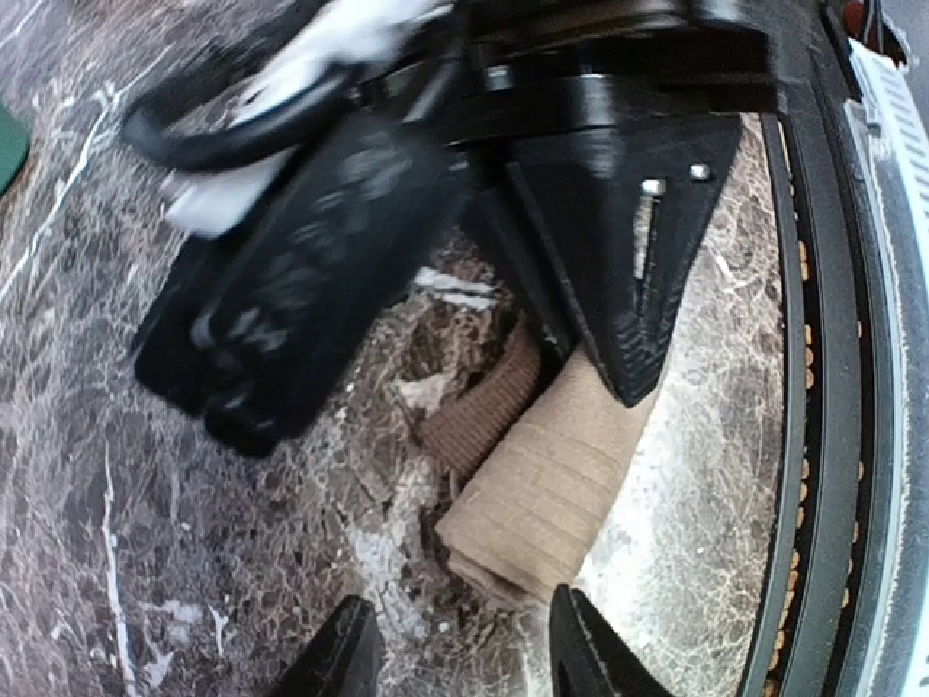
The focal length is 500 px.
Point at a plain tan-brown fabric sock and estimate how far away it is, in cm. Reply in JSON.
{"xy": [520, 529], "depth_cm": 12.5}
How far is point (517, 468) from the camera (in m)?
0.13
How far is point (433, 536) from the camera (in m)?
0.14
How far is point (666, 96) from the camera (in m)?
0.08
